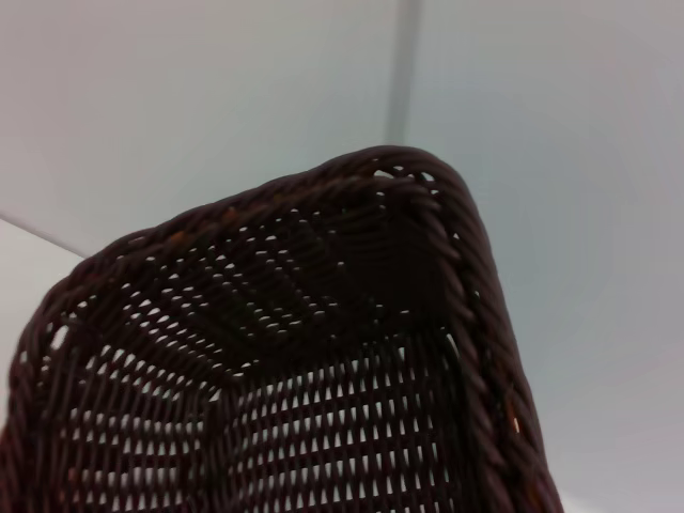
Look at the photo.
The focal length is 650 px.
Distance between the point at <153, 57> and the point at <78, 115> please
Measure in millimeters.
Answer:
81 mm.
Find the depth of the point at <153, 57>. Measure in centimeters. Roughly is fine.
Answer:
39 cm.
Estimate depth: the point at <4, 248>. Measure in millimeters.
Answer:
502 mm.
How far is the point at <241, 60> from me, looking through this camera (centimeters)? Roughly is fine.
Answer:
37 cm.
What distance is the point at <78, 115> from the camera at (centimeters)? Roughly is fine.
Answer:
44 cm.
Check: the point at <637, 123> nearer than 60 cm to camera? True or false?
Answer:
True.
